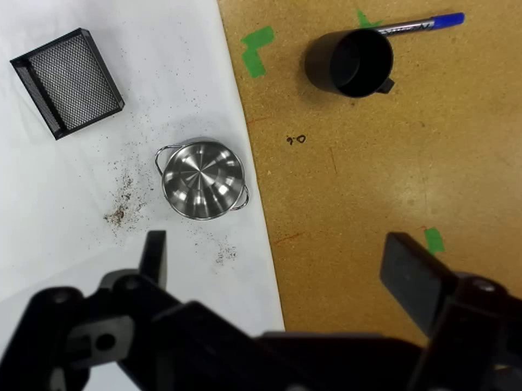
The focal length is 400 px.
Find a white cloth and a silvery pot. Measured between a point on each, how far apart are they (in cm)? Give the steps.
White cloth: pixel (18, 190), depth ≈ 61.6 cm
Silvery pot: pixel (203, 180), depth ≈ 61.1 cm
Gap in the image plane ≈ 28.5 cm
Depth gap = 61.6 − 61.1 = 0.5 cm
Distance = √(gap in the image plane² + depth gap²) = √(28.5² + 0.5²) = 28.5 cm
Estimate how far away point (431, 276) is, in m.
0.13
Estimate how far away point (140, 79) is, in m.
0.58
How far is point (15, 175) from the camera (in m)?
0.61
